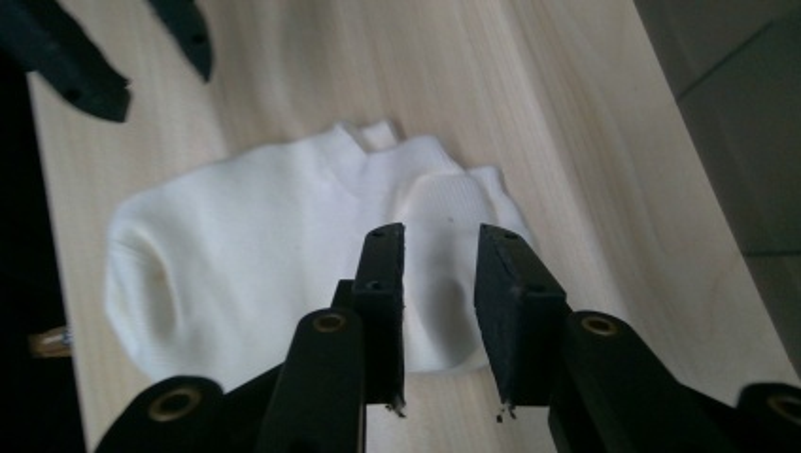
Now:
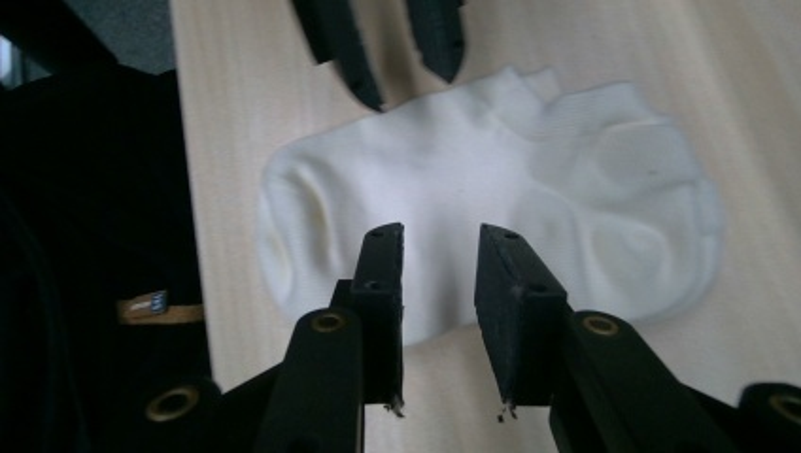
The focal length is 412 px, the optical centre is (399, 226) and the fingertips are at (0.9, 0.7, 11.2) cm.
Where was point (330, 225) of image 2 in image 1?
[173, 286]
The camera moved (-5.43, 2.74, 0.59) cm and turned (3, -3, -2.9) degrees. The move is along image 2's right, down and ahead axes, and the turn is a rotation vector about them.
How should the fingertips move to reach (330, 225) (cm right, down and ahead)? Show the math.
Same point in image 1: (173, 286)
Lens distortion: small
With the camera's turn undone = (173, 286) rotated by (-3, 3, 2.9) degrees = (195, 295)
Shift in x = 195 − 330 = -135 px
Pixels from centre = 195 − 399 = -204 px
Depth = (focal length × move right − pixels from centre × move ahead) / shift = (412 × (-5.43) − (-204) × 0.59) / (-135) = (-2237.16 − (-120.36)) / (-135) = -2116.8 / (-135) = 15.7 cm
Right of the camera = (x − centre x) × depth / focal length = (330 − 399) × 15.7 / 412 = -2.6 cm
Down from the camera = (y − centre y) × depth / focal length = (225 − 226) × 15.7 / 412 = 0.0 cm
From the fingertips = (right, down, depth) − fingertips = (-2.6, 0.0, 15.7) − (0.9, 0.7, 11.2) = (-3.5, -0.7, 4.5) cm
Is that point where the fingertips would close? no
